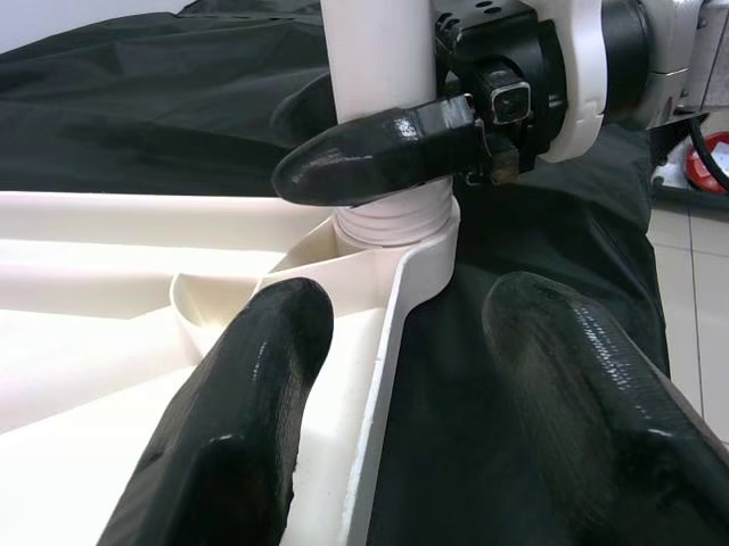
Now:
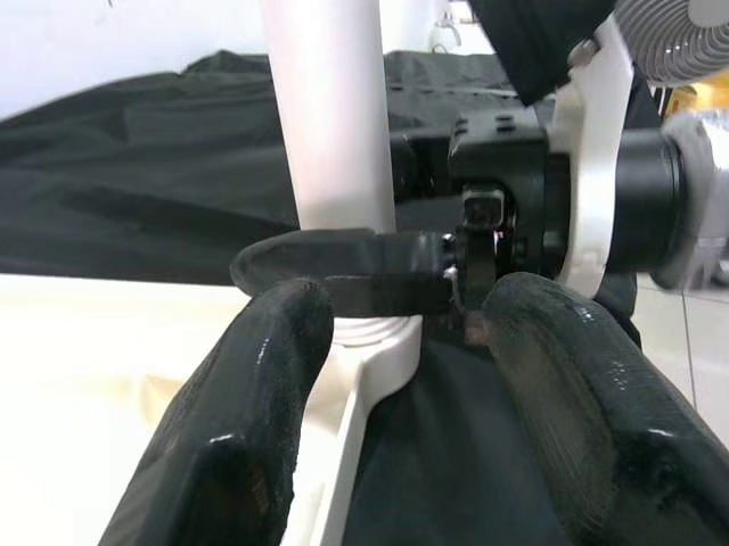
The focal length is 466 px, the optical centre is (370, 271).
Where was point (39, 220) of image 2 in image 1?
[35, 149]
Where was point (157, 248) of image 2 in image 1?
[161, 171]
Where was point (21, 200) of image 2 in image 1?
[14, 131]
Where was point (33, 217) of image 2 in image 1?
[29, 147]
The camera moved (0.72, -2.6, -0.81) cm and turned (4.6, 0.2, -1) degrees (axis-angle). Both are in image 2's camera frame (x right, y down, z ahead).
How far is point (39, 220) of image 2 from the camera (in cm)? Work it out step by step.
Match in image 1: (35, 149)
Lens distortion: small
With the camera's turn undone = (35, 149) rotated by (-4.6, -0.2, 1) degrees = (40, 182)
Parallax in y = 182 - 220 = -38 px
Pixels from centre = 182 - 271 = -89 px
Depth = (focal length * move down - pixels from centre * move ahead) / parallax = (466 * (-2.6) - (-89) * (-0.81)) / (-38) = (-1211.6 - 72.09) / (-38) = -1283.69 / (-38) = 33.8 cm
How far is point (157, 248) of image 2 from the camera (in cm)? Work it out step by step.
Match in image 1: (161, 171)
Lens distortion: small
With the camera's turn undone = (161, 171) rotated by (-4.6, -0.2, 1) degrees = (163, 206)
Parallax in y = 206 - 248 = -42 px
Pixels from centre = 206 - 271 = -65 px
Depth = (focal length * move down - pixels from centre * move ahead) / parallax = (466 * (-2.6) - (-65) * (-0.81)) / (-42) = (-1211.6 - 52.65) / (-42) = -1264.25 / (-42) = 30.1 cm
